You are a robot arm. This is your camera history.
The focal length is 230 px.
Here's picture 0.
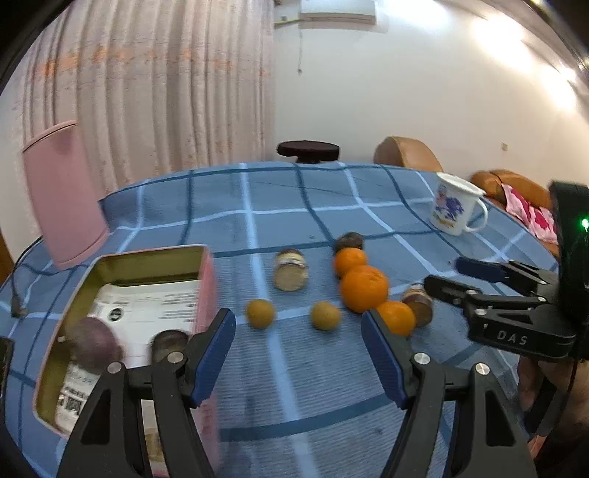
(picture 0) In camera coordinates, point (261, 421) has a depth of 12 centimeters.
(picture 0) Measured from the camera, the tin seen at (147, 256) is 21 centimeters away.
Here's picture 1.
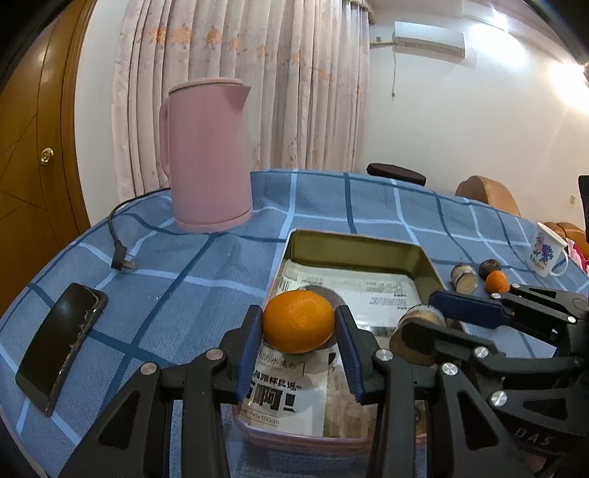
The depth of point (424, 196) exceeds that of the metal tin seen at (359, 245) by 17 centimeters.
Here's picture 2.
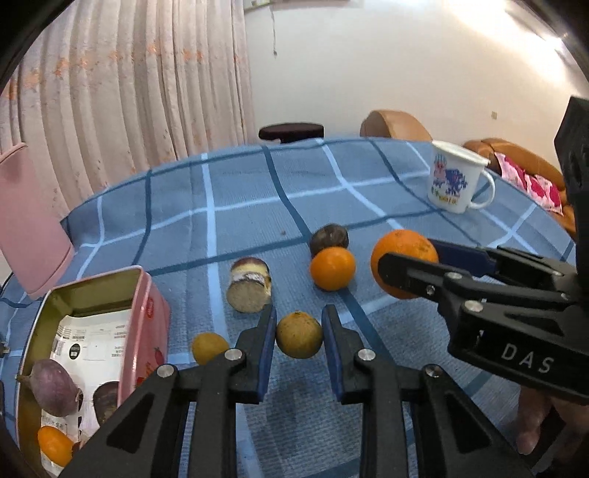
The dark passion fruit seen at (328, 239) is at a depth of 21 centimeters.
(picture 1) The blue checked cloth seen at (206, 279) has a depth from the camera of 23 centimeters.
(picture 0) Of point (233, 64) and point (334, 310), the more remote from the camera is point (233, 64).
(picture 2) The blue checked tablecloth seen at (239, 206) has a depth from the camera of 30 centimeters.
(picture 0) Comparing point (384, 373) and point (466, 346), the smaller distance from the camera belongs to point (384, 373).
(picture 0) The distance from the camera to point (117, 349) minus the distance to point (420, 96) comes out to -163 centimeters.
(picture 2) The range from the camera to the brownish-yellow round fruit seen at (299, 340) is 10 centimeters.
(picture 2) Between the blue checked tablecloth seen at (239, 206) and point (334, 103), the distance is 239 centimeters.
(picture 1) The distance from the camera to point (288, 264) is 25 centimeters.
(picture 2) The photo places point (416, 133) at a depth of 109 centimeters.
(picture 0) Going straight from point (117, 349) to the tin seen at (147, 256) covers 11 centimeters.
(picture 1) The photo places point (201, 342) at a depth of 16 centimeters.
